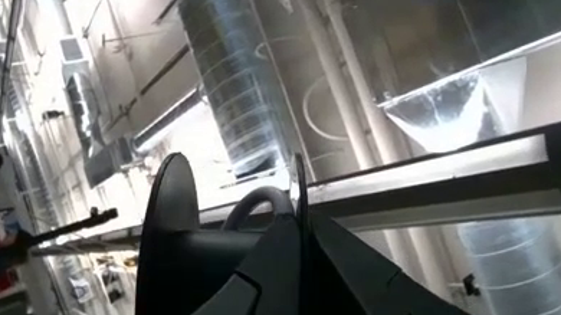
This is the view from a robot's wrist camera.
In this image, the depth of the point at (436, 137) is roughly 1.72 m.
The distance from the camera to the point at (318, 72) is 2.64 m.
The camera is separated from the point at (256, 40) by 2.82 m.
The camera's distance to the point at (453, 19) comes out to 1.49 m.
